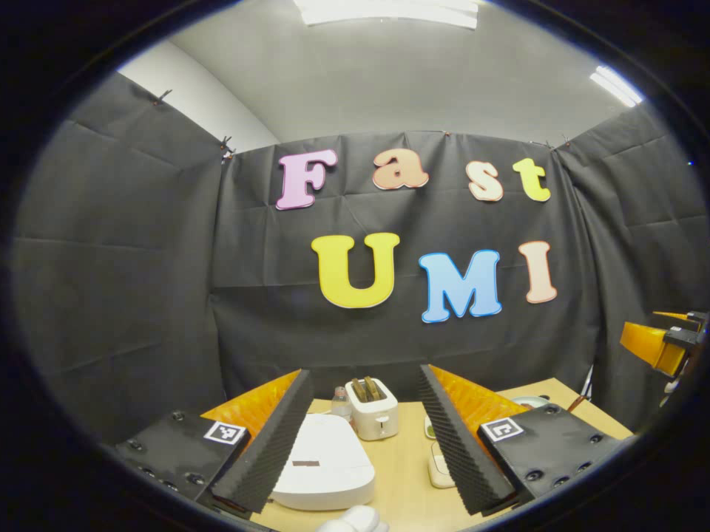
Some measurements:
Input: Could you work out the distance between the surface at 542,373 and the surface at 448,121? (Unit: mm) Format: JSON
Output: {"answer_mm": 2790}
Input: At what distance from the camera does the surface at 232,192 appear? (Unit: mm) Format: JSON
Output: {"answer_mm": 1125}
Input: Estimate the true distance between the surface at 347,372 and the surface at 232,192. (Unit: mm) Format: JSON
Output: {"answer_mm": 1199}
Input: Which of these is closer to the viewer: the surface at 212,142 or the surface at 542,373? Format: JSON
Output: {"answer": "surface at 542,373"}
